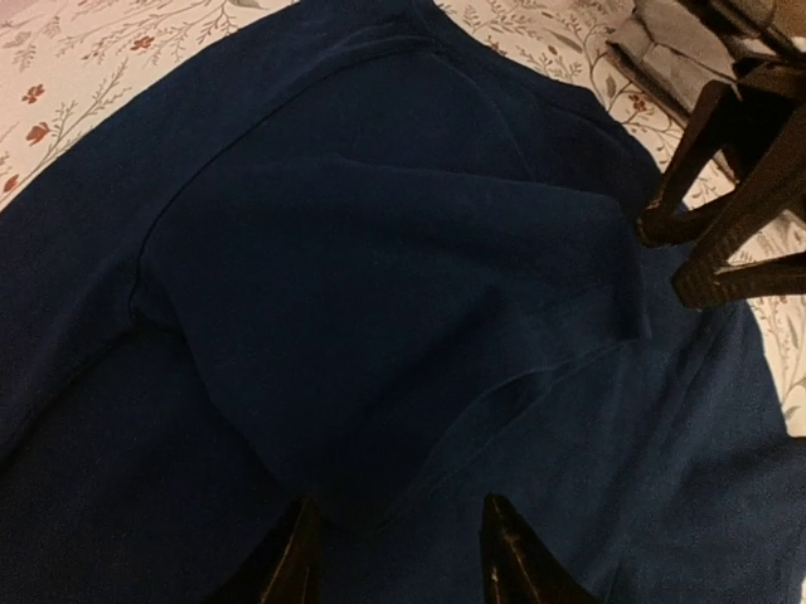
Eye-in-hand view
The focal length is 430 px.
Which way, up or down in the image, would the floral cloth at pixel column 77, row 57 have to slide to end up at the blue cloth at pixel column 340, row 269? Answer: down
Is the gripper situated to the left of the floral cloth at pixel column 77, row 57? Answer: Nope
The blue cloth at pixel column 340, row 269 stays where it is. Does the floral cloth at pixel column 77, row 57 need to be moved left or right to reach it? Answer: right
